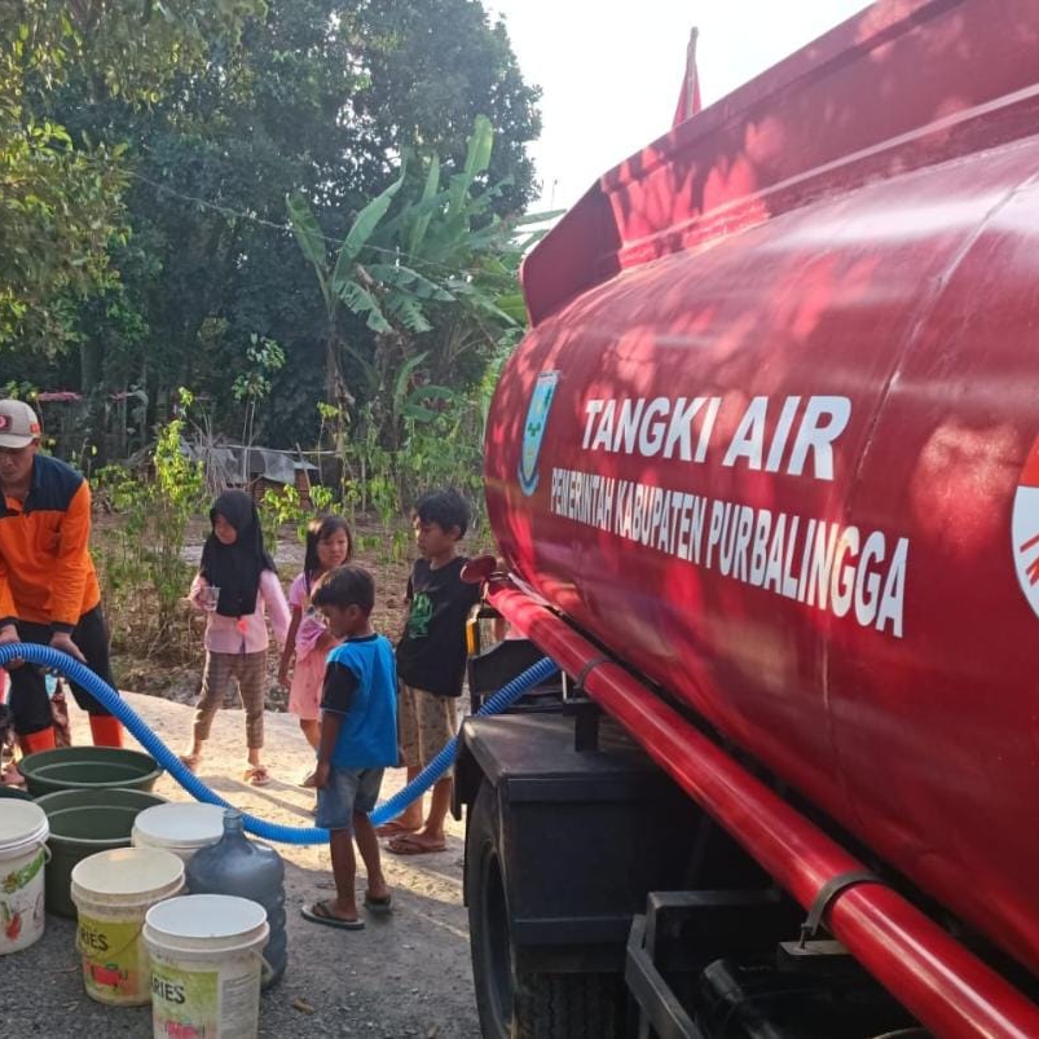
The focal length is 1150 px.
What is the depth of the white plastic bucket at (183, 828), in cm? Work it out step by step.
Endpoints: (131, 832), (223, 832)
Real size ≈ 31.1 cm
Apparent size = 223 − 131 = 92 px
Distance = focal length × real size / apparent size = 1150 × 31.1 / 92 = 388.8 cm
